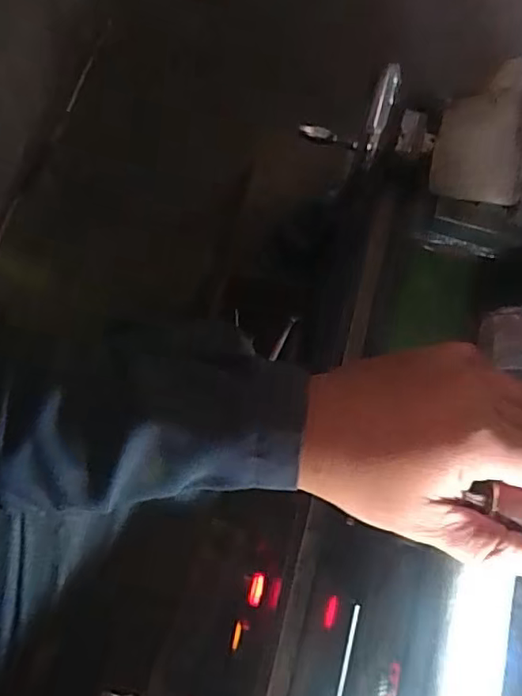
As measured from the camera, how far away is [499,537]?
0.864 ft

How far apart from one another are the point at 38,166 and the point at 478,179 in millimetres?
952

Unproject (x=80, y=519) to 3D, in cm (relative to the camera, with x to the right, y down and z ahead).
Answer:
(-12.3, 11.4, 39.4)

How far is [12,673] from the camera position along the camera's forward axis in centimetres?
78.4

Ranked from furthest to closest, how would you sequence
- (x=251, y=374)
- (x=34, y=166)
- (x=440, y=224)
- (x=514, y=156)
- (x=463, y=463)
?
(x=34, y=166) > (x=440, y=224) > (x=514, y=156) > (x=251, y=374) > (x=463, y=463)

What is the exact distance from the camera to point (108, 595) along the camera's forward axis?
83.4 cm

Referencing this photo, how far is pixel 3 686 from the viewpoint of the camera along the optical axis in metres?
0.775

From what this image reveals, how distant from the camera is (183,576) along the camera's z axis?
33.00 inches

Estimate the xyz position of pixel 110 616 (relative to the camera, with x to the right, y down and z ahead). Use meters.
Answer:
(-0.212, 0.370, 0.825)

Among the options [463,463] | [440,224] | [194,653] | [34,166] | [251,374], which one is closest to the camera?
[463,463]

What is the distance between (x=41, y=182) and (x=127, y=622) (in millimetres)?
859

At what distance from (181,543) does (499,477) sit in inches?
26.19

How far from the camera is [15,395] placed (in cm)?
32.1

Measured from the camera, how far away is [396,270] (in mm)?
602

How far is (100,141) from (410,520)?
3.705 ft

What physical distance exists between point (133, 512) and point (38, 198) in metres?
0.711

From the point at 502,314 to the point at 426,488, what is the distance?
290 millimetres

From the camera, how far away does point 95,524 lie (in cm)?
40.8

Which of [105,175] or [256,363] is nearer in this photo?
[256,363]

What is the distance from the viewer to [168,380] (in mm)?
308

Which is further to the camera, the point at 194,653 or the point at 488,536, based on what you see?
the point at 194,653

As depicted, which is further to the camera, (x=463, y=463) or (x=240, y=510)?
(x=240, y=510)

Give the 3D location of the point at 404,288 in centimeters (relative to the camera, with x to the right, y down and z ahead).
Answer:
(15.5, -6.8, 61.2)
